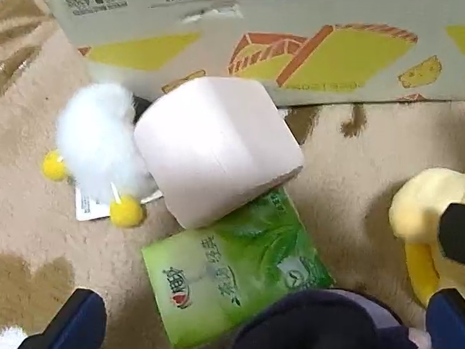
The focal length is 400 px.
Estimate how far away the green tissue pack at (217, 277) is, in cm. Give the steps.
Real size ≈ 7.3 cm
Edge pixels: (156, 305), (309, 236)
Size in the image = √((309 - 156)² + (305 - 236)²) = 168 px
Distance from the camera = focal length · real size / size in the image = 400 · 7.3 / 168 = 17.4 cm
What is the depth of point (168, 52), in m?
0.176
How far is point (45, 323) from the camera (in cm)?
17.7
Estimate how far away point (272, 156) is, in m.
0.167
